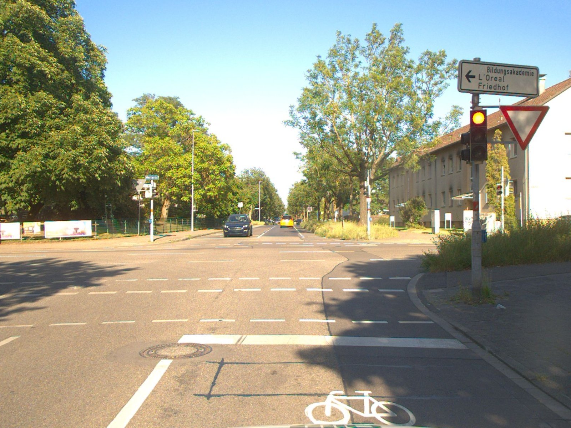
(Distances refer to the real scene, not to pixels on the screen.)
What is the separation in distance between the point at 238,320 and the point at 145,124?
47401 mm

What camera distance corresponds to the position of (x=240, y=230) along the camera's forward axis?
3668 cm

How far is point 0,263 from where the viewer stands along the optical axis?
19248 millimetres

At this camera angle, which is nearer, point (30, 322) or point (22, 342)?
point (22, 342)

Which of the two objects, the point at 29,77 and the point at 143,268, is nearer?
the point at 143,268

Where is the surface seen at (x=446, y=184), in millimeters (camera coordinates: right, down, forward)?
(14614, -2564, 51785)

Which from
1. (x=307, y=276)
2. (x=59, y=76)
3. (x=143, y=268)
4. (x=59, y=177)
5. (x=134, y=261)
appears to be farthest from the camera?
(x=59, y=76)

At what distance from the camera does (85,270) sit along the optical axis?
16181 millimetres

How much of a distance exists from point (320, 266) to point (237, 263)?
3.02 meters

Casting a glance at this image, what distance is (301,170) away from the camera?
73.9m

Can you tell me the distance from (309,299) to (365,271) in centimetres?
471

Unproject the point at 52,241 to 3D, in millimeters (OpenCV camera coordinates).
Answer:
(-12336, 1403, 31051)

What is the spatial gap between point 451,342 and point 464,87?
178 inches

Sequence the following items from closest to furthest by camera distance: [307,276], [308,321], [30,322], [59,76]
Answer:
[308,321] → [30,322] → [307,276] → [59,76]

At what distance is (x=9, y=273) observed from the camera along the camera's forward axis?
15955 millimetres

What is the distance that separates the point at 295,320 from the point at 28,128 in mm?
25757

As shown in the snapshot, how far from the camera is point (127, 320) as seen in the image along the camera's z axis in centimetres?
844

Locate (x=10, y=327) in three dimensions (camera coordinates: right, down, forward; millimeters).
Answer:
(-3825, 1507, 8156)

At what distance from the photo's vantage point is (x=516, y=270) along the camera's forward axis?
1256 cm

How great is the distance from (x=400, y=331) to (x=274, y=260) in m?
11.2

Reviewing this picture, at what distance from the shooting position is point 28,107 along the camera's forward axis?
97.4ft

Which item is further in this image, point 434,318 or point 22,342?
point 434,318

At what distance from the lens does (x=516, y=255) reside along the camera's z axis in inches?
553
